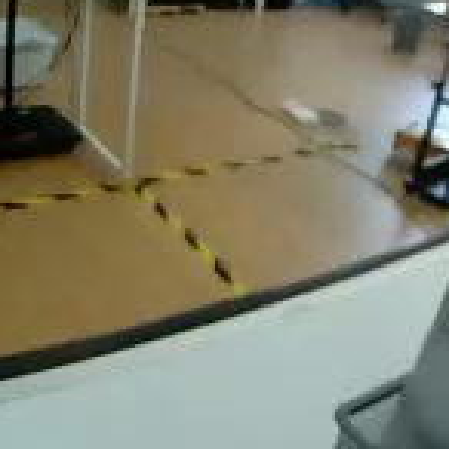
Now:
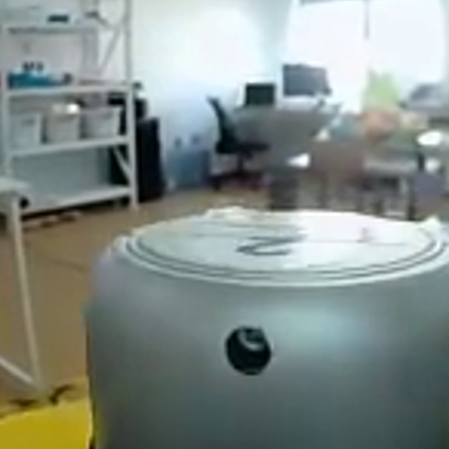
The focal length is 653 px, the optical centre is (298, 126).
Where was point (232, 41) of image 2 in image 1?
out of view
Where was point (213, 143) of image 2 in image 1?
out of view
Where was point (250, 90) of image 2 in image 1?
out of view
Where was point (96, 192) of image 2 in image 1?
out of view
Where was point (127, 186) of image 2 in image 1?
out of view
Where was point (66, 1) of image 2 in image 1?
out of view
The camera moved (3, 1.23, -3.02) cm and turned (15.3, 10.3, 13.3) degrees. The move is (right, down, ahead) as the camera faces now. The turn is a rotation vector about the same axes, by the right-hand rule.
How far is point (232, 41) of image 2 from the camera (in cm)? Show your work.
In image 1: out of view, so can't triangulate
Depth ≈ 626.8 cm
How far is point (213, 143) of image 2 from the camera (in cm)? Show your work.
In image 1: out of view, so can't triangulate
Depth ≈ 616.8 cm
